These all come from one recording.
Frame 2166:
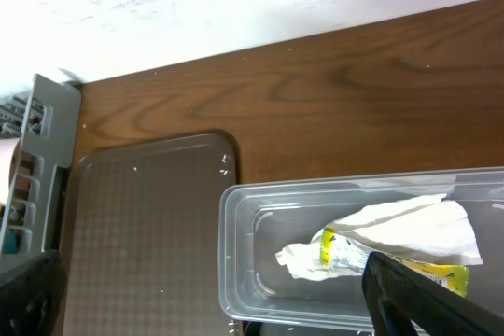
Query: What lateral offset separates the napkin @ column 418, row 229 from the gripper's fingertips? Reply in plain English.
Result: 22.0 cm right, approximately.
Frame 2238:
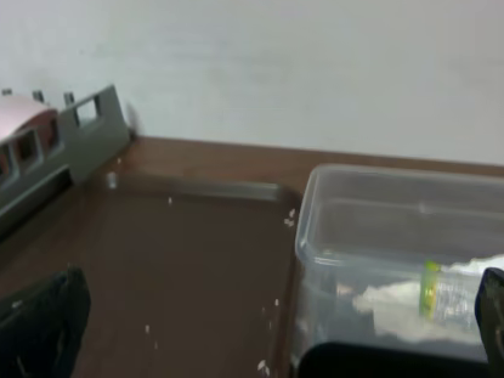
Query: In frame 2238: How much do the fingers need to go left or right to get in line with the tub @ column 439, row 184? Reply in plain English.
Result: It's 13.8 cm right.
